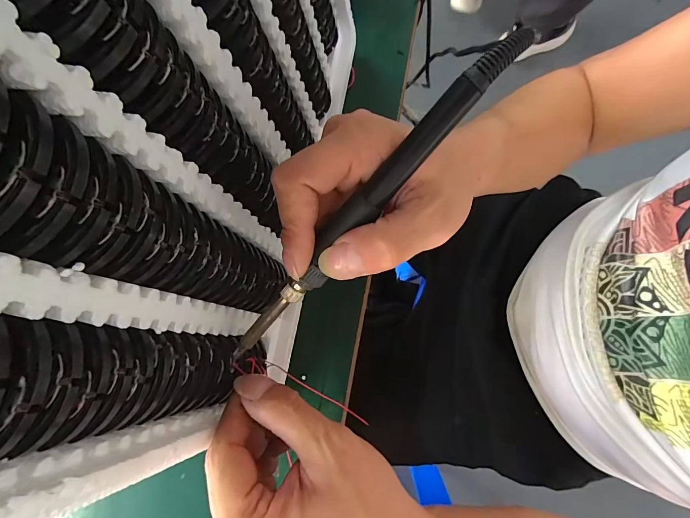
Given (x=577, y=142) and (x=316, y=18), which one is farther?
(x=577, y=142)

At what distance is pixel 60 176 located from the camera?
3.85 inches

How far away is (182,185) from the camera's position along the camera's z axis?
146mm

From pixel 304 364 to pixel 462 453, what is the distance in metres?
0.247

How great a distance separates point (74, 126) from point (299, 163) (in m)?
0.077

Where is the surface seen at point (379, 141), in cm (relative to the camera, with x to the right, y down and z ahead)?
(1.5, -5.2, 15.8)

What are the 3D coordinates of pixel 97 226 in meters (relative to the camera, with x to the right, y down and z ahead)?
(-0.077, -0.010, 0.111)

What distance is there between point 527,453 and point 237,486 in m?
0.371

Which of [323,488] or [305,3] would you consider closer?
[323,488]

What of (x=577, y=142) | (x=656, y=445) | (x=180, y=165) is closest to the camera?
(x=180, y=165)

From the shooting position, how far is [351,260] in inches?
6.26

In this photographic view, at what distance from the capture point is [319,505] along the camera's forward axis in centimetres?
15.4

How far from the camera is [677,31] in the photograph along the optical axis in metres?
0.241

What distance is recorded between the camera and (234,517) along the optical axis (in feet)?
0.493

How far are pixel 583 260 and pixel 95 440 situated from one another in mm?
342

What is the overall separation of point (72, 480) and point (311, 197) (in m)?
0.125

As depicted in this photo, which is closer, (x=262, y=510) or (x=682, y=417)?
(x=262, y=510)

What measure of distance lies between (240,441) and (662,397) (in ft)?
0.846

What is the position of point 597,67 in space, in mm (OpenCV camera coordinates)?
(205, -155, 289)

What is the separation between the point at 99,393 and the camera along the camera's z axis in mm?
117

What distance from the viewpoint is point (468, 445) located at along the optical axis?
0.418 m

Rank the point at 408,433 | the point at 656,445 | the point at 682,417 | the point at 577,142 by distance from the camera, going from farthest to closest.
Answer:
the point at 408,433 > the point at 577,142 > the point at 656,445 > the point at 682,417

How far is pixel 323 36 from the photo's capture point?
0.952 feet
